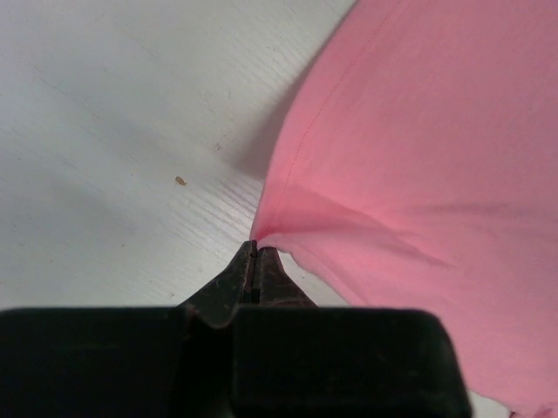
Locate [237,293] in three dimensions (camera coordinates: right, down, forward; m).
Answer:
(-0.009, 0.021, 0.090)

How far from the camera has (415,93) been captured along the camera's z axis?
206 millimetres

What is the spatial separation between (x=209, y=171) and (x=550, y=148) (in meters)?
0.234

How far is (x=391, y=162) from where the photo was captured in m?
0.221

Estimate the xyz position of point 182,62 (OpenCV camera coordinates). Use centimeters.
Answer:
(-4.6, -7.7, 17.5)

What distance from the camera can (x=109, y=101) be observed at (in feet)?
0.576

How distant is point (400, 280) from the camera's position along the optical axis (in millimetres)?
252

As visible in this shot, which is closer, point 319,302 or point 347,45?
point 347,45

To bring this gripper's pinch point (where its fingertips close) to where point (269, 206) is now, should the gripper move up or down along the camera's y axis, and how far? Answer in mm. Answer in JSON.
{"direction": "up", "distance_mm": 20}

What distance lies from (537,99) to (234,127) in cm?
19.7

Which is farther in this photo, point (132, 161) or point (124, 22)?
point (132, 161)

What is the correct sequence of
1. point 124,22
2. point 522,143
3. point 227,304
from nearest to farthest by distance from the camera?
point 227,304
point 124,22
point 522,143

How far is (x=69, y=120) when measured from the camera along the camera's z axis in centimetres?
17.6

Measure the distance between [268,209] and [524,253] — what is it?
0.212m

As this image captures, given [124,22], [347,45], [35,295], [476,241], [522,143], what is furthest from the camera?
[476,241]

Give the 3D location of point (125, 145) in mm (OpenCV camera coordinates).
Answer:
(-80, -36, 185)

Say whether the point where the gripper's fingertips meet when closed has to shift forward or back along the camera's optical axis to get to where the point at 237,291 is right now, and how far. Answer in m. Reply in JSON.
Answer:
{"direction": "back", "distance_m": 0.058}

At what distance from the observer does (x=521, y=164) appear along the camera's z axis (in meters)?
0.237

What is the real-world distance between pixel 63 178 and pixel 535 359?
41.1 cm

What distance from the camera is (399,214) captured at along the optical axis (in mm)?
235

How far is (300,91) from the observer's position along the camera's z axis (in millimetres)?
191

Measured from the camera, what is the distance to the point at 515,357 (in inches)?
12.21

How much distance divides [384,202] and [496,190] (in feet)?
0.281

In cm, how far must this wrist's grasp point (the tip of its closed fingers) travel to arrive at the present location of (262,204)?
6.5

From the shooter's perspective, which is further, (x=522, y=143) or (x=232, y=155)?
(x=522, y=143)

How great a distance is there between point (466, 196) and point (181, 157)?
19.5 centimetres

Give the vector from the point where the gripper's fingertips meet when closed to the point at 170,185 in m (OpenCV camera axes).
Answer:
(-0.054, -0.033, 0.049)
